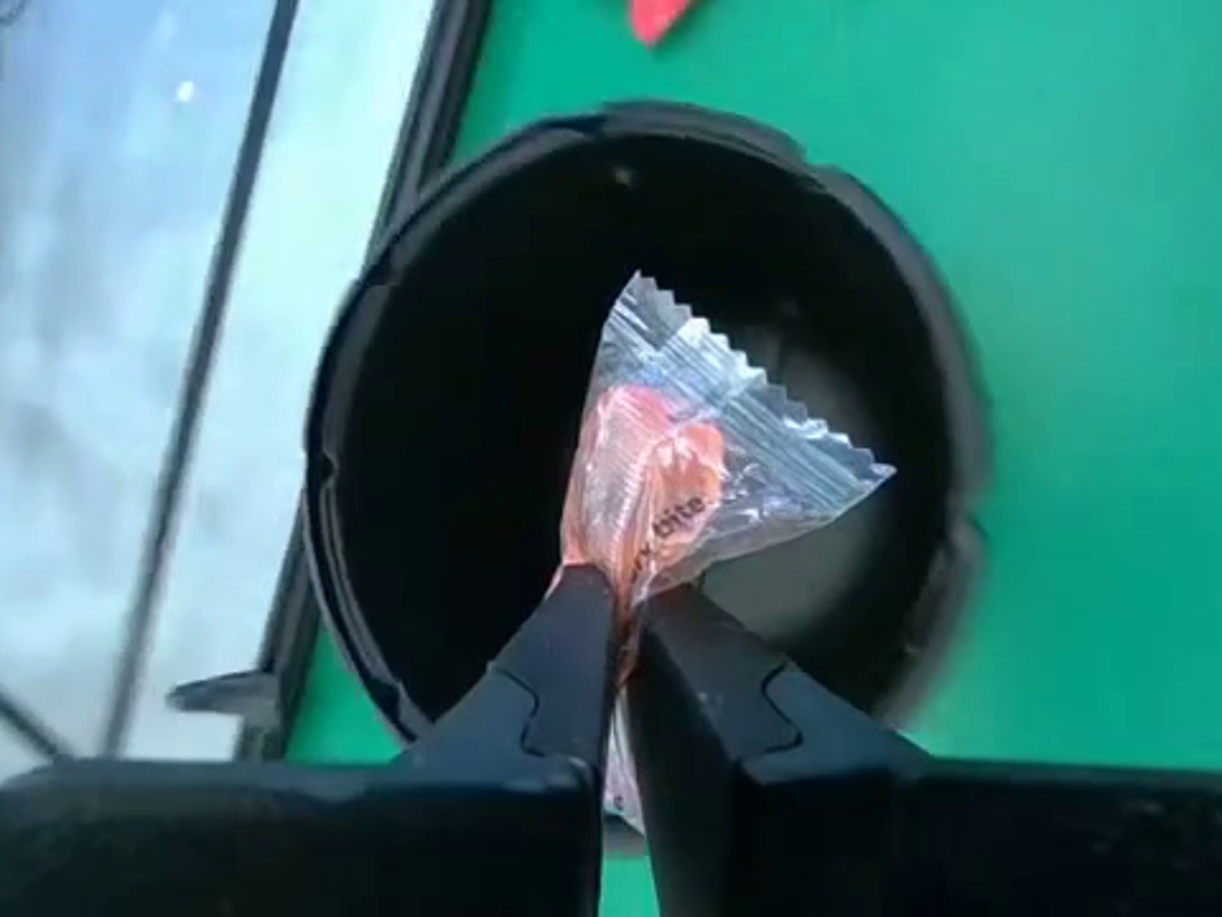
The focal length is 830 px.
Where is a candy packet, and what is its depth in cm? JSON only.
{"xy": [716, 472], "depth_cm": 10.3}
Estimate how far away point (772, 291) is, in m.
0.26
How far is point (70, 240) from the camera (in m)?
2.14
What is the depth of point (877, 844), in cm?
4.1
